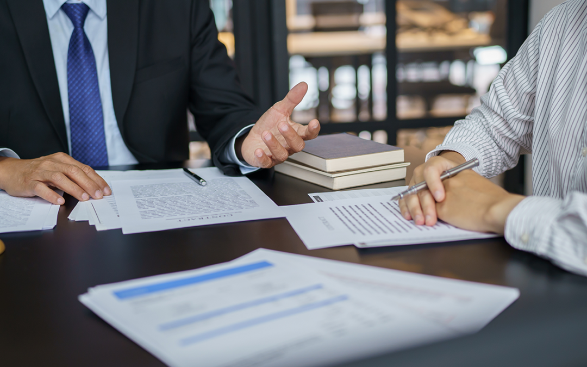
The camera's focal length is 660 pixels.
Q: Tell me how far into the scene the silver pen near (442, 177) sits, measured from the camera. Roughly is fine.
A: about 837 mm
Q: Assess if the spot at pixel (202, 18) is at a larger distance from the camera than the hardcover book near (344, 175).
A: yep
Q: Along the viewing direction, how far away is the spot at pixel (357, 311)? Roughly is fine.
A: about 579 mm
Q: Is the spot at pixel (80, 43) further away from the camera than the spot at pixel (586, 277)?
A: yep
